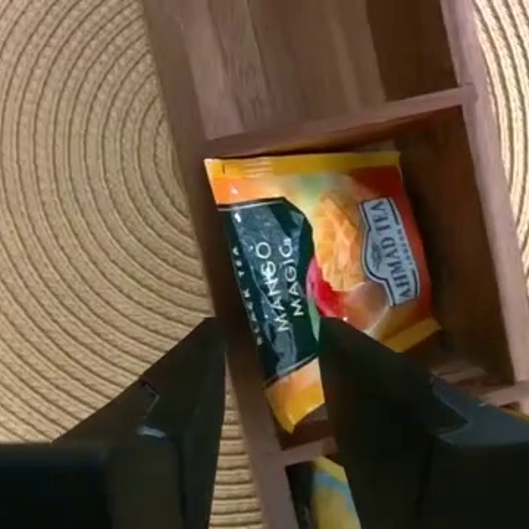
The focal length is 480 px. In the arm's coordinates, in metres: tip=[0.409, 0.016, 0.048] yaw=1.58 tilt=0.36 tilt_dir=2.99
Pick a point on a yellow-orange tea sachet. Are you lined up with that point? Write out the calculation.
Yellow-orange tea sachet: pixel (334, 279)
Spot straight below the gripper: (277, 338)
Gap right in the image ≈ 0.016 m
Gap up in the image ≈ 0.014 m
Image right, in the arm's axes = (cos(yaw), sin(yaw)) = (cos(1.58), sin(1.58)) = (-0.009, 1.000)
Image up, in the arm's axes = (-sin(yaw), cos(yaw)) = (-1.000, -0.009)
Move = gap right * image right + gap up * image up = 0.016 * (-0.009, 1.000) + 0.014 * (-1.000, -0.009) = (-0.014, 0.016) m
New position = tip + move = (0.409, 0.016) + (-0.014, 0.016) = (0.395, 0.032) m
Length of the move = sqrt((-0.014)^2 + 0.016^2) = 0.021 m
Lined up (within 0.02 m)? 0.021 >= 0.02, so no
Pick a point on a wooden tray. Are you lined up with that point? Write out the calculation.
Wooden tray: pixel (281, 66)
Spot straight below the gripper: (277, 338)
Gap right in the image ≈ 0.006 m
Gap up in the image ≈ 0.081 m
Image right, in the arm's axes = (cos(yaw), sin(yaw)) = (cos(1.58), sin(1.58)) = (-0.009, 1.000)
Image up, in the arm's axes = (-sin(yaw), cos(yaw)) = (-1.000, -0.009)
Move = gap right * image right + gap up * image up = 0.006 * (-0.009, 1.000) + 0.081 * (-1.000, -0.009) = (-0.081, 0.005) m
New position = tip + move = (0.409, 0.016) + (-0.081, 0.005) = (0.328, 0.021) m
Length of the move = sqrt((-0.081)^2 + 0.005^2) = 0.081 m
Lined up (within 0.02 m)? 0.081 >= 0.02, so no
